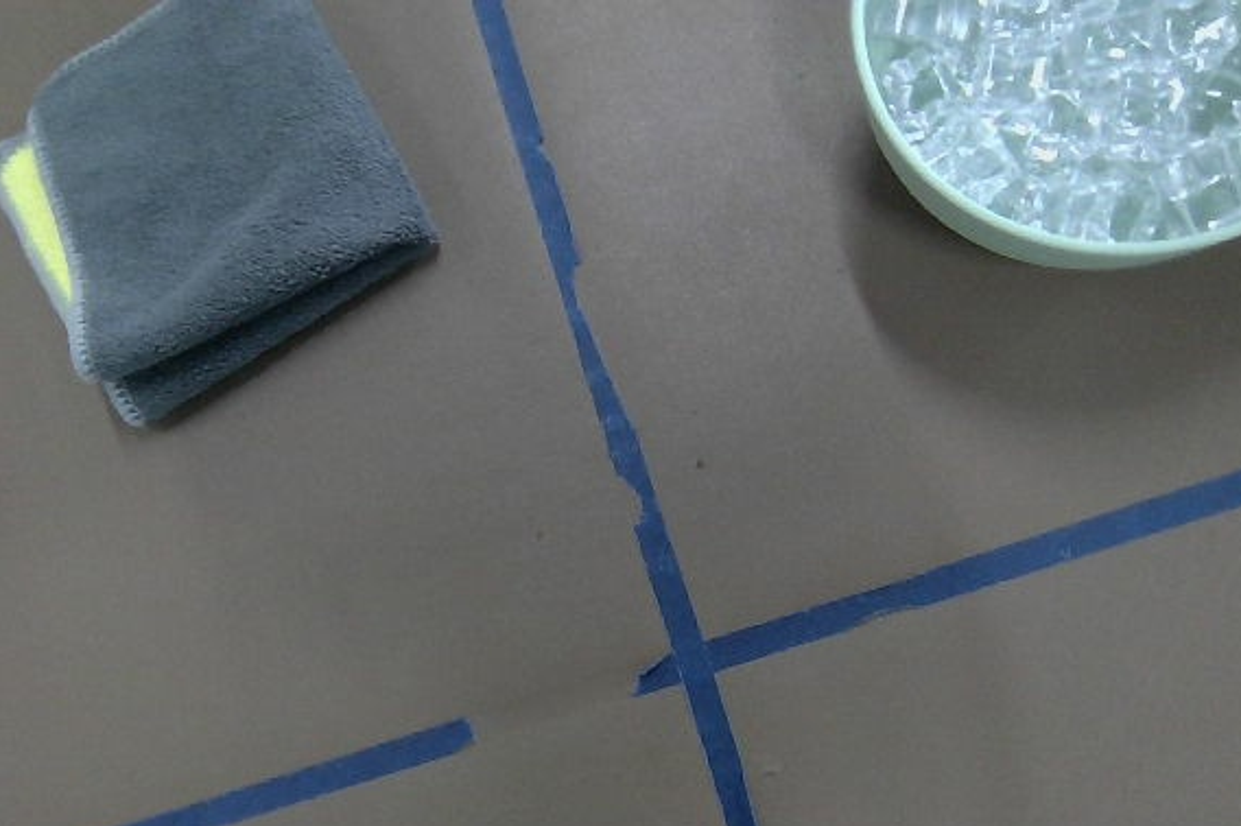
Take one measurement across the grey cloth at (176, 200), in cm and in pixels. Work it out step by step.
Actual size ≈ 11.3 cm
Opposite edges: (70, 266), (359, 88)
Apparent size = √((359 - 70)² + (266 - 88)²) = 339 px
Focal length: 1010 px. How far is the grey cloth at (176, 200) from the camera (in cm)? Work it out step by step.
Depth = focal length × actual size / apparent size = 1010 × 11.3 / 339 = 33.7 cm
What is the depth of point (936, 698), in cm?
29.6
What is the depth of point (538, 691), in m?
0.313
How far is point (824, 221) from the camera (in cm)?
31.8
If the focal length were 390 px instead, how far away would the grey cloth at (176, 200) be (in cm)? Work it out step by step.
Depth = focal length × actual size / apparent size = 390 × 11.3 / 339 = 13.0 cm
